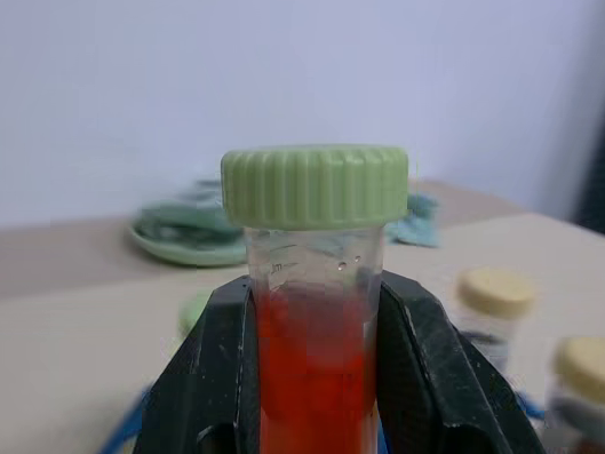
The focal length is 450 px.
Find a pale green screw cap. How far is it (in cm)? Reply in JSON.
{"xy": [304, 188], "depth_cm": 6.9}
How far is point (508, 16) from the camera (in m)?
0.809
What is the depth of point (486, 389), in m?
0.062
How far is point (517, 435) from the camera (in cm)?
5.7
